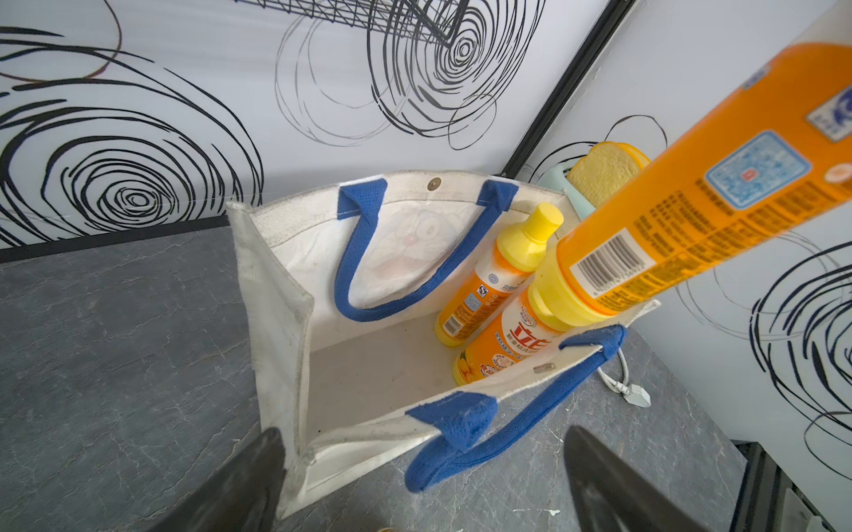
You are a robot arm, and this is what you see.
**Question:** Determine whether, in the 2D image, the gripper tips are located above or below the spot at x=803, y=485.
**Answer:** The gripper tips appear above the spot at x=803, y=485 in the 2D image.

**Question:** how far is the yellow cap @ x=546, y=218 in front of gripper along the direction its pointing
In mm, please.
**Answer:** About 200 millimeters along the axis.

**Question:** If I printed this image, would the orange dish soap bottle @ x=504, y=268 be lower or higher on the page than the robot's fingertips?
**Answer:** The orange dish soap bottle @ x=504, y=268 is higher in the image.

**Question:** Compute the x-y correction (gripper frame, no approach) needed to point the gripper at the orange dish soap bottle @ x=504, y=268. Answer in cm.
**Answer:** Move 8.5 centimeters right and 5.2 centimeters down.

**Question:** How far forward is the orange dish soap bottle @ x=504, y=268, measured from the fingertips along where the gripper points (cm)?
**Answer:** About 21.5 centimeters.

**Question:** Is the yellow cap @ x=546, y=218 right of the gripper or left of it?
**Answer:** Right, no doubt.

